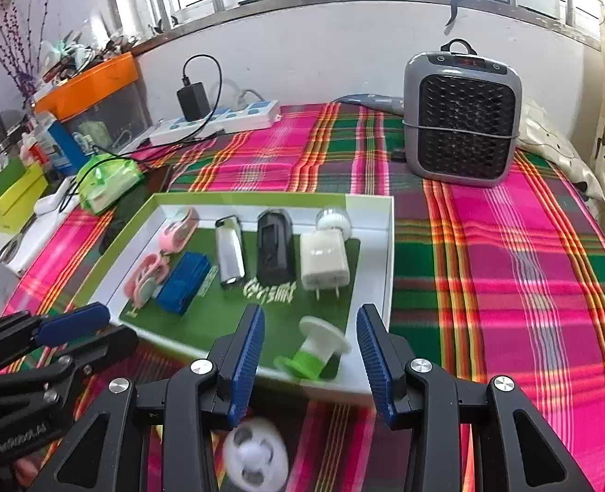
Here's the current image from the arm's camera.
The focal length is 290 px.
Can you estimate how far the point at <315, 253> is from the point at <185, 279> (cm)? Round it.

roughly 10 centimeters

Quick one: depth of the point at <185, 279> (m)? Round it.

It's about 0.21 meters away.

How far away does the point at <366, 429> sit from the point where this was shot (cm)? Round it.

13 centimeters.

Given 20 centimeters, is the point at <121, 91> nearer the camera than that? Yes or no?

No

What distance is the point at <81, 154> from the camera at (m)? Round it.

The camera is 0.50 meters from the point at <81, 154>.

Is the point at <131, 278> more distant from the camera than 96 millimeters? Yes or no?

Yes

